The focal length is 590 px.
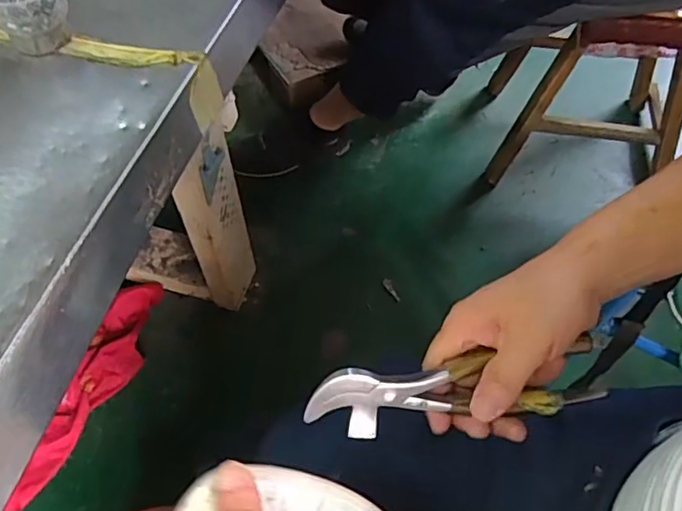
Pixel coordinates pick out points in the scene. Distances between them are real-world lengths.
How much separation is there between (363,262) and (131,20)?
2.456ft

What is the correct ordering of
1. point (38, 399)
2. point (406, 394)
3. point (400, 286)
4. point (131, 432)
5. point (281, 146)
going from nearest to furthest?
point (38, 399), point (406, 394), point (131, 432), point (400, 286), point (281, 146)

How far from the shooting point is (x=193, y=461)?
41.29 inches

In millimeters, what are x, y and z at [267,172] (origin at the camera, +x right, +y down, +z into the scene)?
(-157, -178, 1270)

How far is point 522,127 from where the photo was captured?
1.163 m

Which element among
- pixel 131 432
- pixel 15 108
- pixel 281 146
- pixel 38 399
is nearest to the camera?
pixel 38 399

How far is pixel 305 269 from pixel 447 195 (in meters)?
0.358

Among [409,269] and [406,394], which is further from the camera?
[409,269]

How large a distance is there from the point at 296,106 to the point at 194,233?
0.576 m

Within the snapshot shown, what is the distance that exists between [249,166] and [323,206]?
0.623 feet

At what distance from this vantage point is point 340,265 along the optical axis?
1160 mm

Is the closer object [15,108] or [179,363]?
[15,108]

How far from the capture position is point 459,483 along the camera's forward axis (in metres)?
0.420

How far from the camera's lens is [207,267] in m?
0.961

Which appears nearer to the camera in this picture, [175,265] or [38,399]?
[38,399]

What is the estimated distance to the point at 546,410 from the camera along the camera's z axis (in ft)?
1.256

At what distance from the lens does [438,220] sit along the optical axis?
123.9 centimetres

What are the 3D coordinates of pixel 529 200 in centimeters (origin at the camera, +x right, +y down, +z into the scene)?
(40.1, -11.6, 125.4)

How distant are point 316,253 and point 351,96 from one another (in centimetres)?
31.0

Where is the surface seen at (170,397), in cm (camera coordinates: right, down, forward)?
(-30.9, 25.7, 107.1)

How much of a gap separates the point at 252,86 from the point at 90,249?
1.148 meters

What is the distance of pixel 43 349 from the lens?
339 millimetres

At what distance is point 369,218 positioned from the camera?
48.31 inches
